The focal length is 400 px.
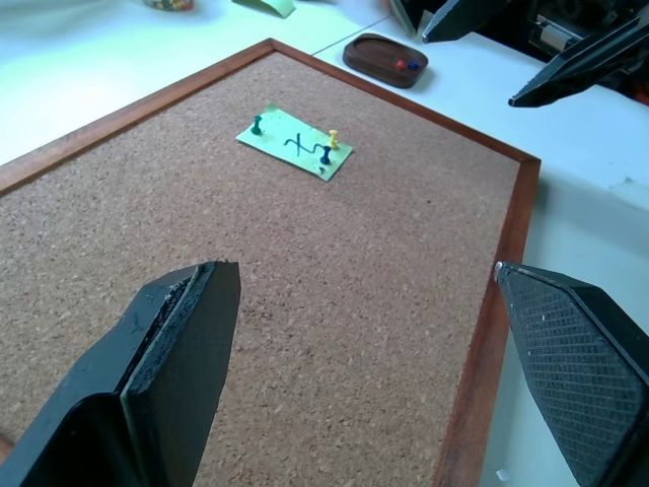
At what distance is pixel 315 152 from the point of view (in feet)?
0.987

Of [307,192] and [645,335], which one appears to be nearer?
[645,335]

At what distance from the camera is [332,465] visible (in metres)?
0.160

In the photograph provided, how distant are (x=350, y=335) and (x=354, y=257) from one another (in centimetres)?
5.3

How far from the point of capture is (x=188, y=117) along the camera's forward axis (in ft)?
0.978

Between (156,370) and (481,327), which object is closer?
(156,370)

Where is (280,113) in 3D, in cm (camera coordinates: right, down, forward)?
(-3.6, -10.8, 32.6)

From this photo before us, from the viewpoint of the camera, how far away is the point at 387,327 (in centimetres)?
21.1

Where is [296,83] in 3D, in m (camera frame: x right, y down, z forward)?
(-0.026, -0.149, 0.367)

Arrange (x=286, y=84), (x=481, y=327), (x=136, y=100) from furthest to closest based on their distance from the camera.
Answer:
(x=286, y=84), (x=136, y=100), (x=481, y=327)

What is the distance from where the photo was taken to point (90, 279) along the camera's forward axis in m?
0.192

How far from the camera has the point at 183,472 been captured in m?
0.068

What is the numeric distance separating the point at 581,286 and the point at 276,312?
14.8 cm

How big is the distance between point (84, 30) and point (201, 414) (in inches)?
15.88

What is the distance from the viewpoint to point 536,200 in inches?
12.11

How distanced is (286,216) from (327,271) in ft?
0.155

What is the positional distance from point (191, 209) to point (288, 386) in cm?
12.1

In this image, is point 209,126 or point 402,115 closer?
point 209,126

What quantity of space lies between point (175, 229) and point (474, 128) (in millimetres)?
279

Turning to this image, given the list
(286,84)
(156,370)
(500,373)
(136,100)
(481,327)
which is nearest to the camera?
(156,370)

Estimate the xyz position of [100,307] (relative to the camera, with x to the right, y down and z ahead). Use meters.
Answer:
(-0.104, 0.029, 0.183)

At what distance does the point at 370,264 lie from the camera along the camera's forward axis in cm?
23.8

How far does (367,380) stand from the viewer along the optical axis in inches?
7.37
